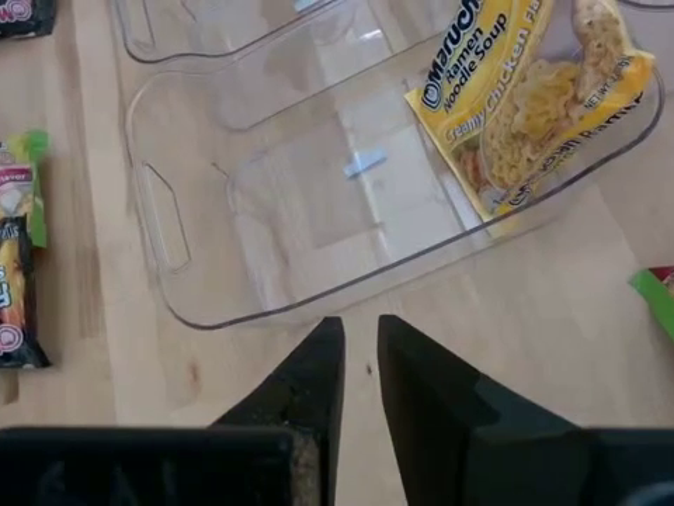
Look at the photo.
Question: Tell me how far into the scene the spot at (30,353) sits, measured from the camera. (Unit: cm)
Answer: It's about 35.5 cm away.

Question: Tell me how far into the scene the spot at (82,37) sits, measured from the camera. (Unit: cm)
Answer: It's about 46.5 cm away.

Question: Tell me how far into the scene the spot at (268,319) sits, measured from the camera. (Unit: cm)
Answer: It's about 33.0 cm away.

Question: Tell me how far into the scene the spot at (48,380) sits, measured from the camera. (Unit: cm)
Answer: It's about 36.5 cm away.

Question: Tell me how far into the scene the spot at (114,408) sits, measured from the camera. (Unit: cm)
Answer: It's about 34.2 cm away.

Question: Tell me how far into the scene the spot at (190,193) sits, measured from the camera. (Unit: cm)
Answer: It's about 37.8 cm away.

